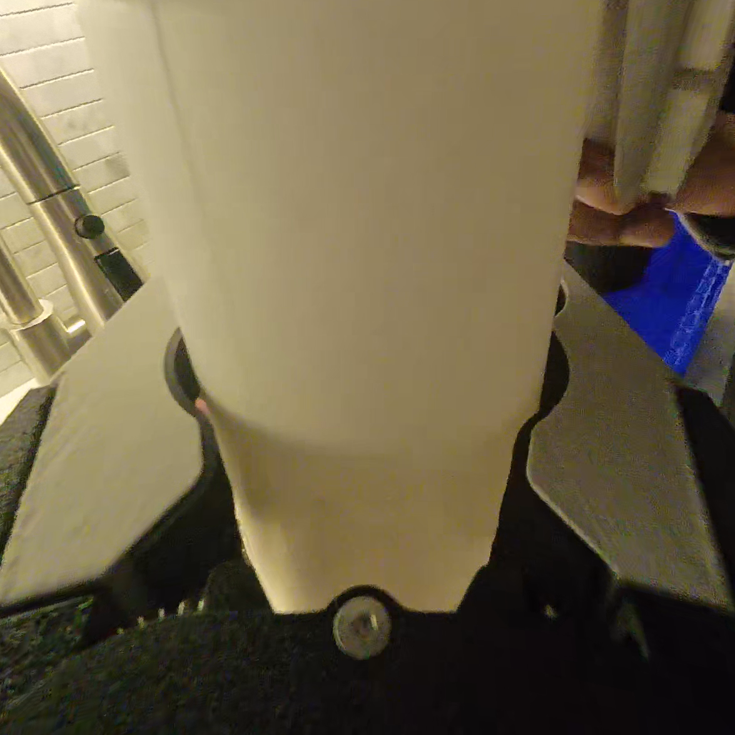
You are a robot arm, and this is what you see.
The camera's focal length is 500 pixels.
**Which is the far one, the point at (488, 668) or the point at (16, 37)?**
The point at (16, 37).

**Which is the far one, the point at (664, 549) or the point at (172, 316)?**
The point at (172, 316).

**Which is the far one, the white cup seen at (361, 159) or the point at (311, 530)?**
The point at (311, 530).

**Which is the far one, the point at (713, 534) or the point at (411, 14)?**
The point at (713, 534).

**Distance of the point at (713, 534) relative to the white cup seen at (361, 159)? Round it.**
6 cm.

